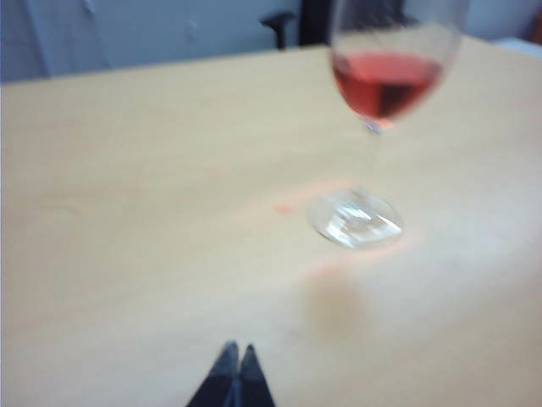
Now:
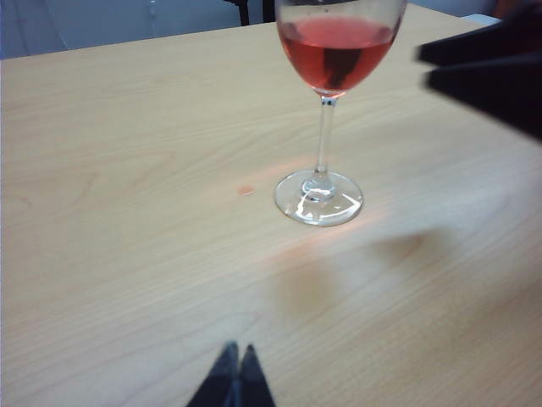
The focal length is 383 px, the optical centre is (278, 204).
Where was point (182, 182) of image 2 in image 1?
[220, 199]
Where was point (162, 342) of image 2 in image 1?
[198, 357]
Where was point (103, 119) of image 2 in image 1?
[147, 137]
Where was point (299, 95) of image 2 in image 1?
[335, 117]
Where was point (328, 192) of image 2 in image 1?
[366, 216]
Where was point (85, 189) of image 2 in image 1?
[129, 203]
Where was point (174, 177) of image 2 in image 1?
[213, 194]
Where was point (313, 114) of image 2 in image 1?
[350, 136]
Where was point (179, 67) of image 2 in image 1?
[219, 88]
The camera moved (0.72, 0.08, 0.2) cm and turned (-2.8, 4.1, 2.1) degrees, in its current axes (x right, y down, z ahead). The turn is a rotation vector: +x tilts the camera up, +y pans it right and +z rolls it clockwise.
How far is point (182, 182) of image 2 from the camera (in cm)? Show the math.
Match in image 1: (220, 199)
Lens distortion: small
With the camera's turn undone = (220, 199) rotated by (2.8, -4.1, -2.1) degrees = (191, 183)
Shift in x = 191 − 182 = 9 px, too small to triangulate
Depth ≈ 34.0 cm
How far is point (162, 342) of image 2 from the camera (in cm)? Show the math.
Match in image 1: (198, 357)
Lens distortion: small
With the camera's turn undone = (198, 357) rotated by (2.8, -4.1, -2.1) degrees = (176, 341)
Shift in x = 176 − 162 = 14 px
Pixels from centre = 176 − 278 = -102 px
Depth = (focal length × move right − pixels from centre × move ahead) ÷ shift = (383 × 0.72 − (-102) × 0.2) ÷ 14 = (275.76 − (-20.4)) ÷ 14 = 296.16 ÷ 14 = 21.2 cm
